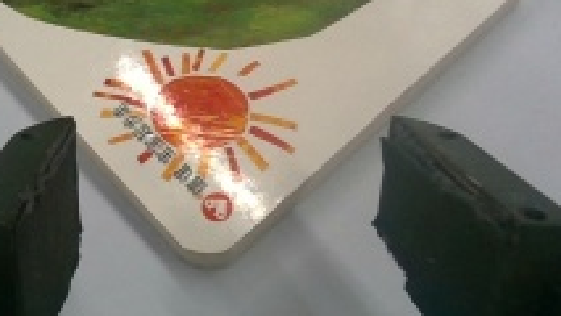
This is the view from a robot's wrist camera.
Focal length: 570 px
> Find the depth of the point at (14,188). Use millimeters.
70 mm.
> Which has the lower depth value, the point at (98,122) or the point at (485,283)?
The point at (485,283).
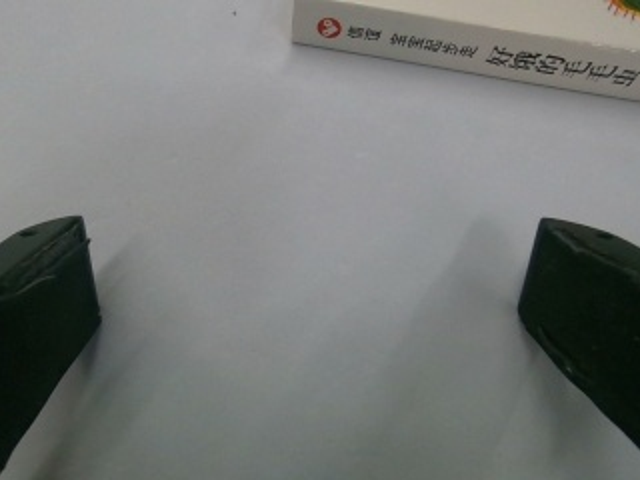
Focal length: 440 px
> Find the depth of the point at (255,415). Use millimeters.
87 mm.
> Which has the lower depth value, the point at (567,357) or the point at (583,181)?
The point at (567,357).
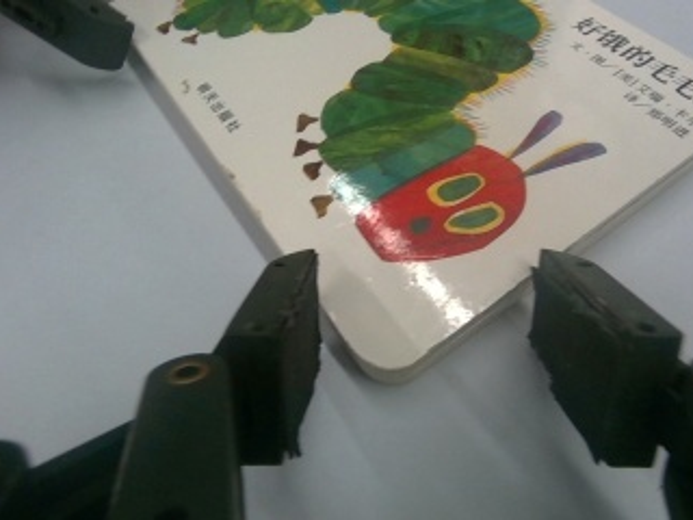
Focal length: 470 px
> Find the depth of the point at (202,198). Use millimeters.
145 mm.
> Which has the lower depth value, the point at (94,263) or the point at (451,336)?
The point at (451,336).
